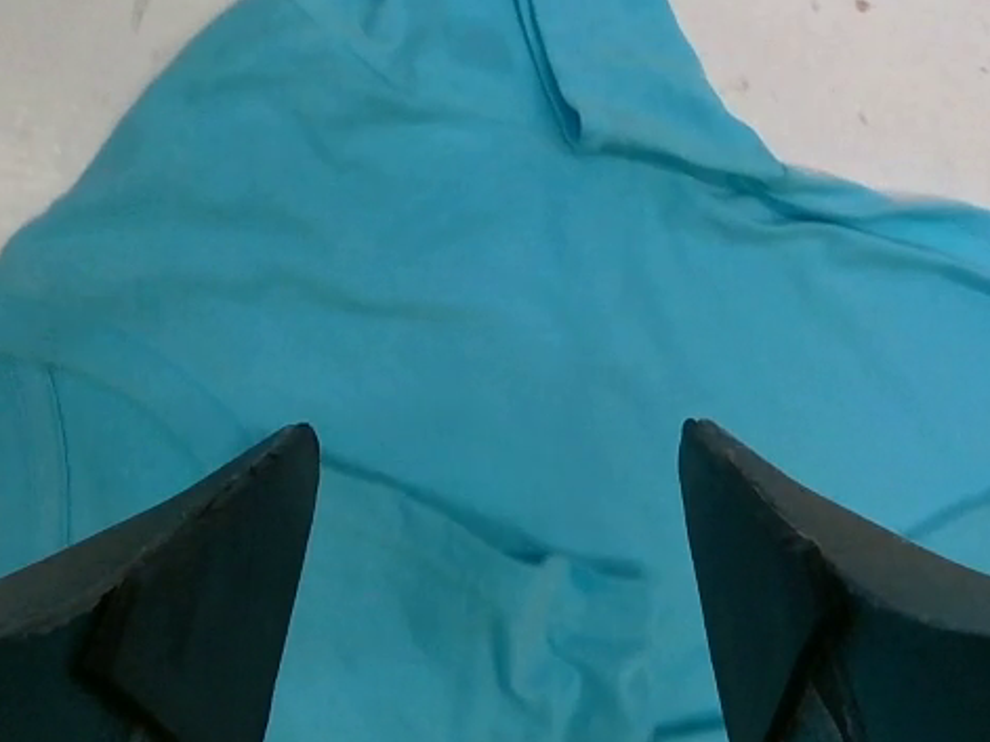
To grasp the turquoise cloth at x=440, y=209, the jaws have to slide left.
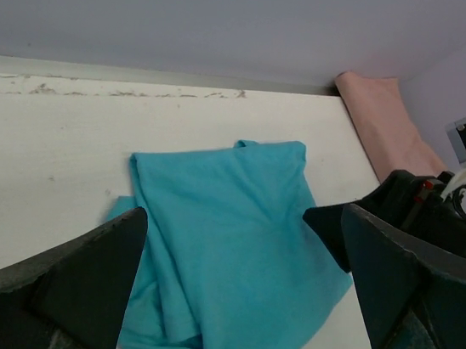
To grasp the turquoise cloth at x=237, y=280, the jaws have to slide left.
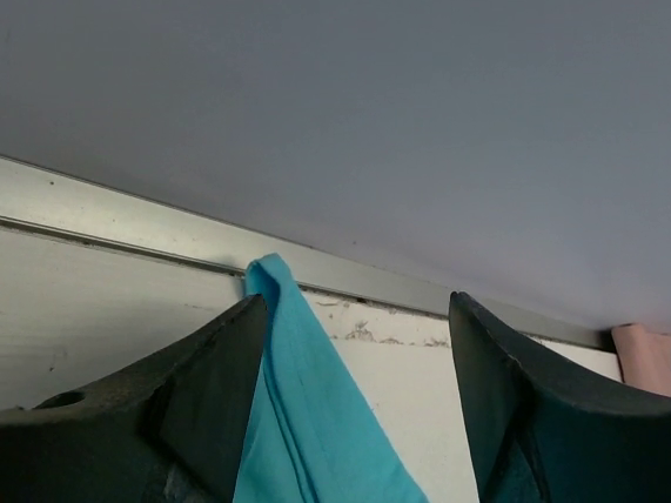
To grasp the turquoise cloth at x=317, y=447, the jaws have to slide left.
